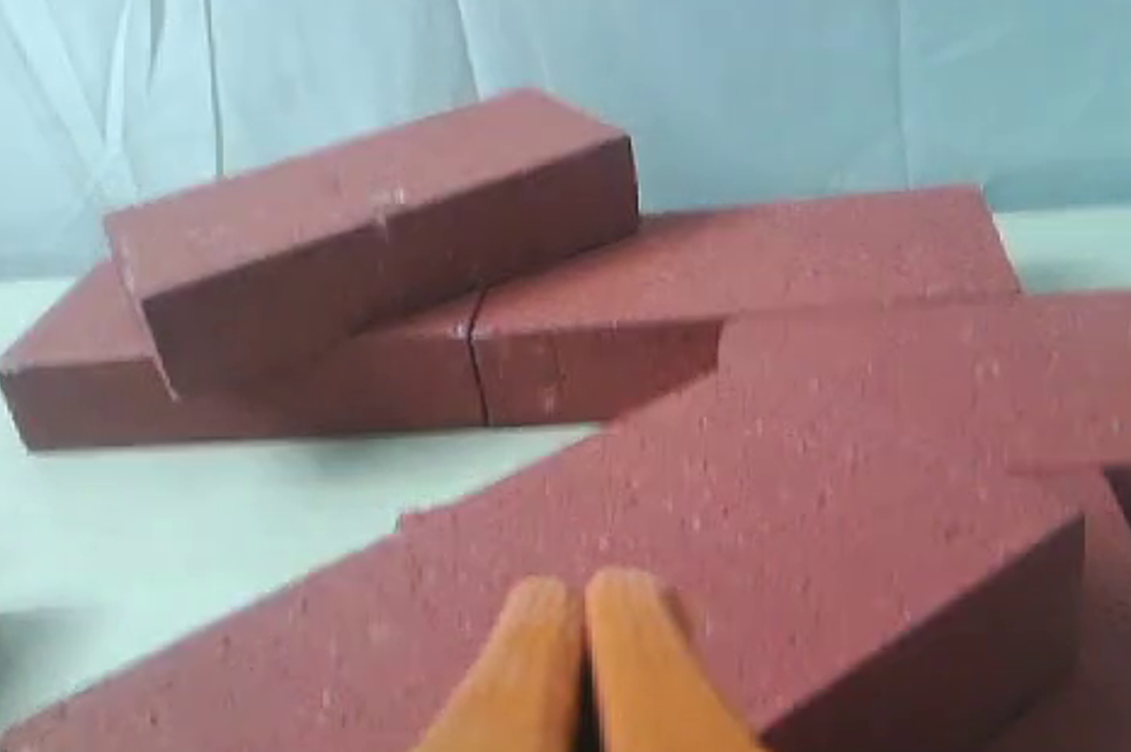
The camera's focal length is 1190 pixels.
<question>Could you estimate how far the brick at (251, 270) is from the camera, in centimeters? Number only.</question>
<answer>50.8</answer>
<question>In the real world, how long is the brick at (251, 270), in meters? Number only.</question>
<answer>0.234</answer>
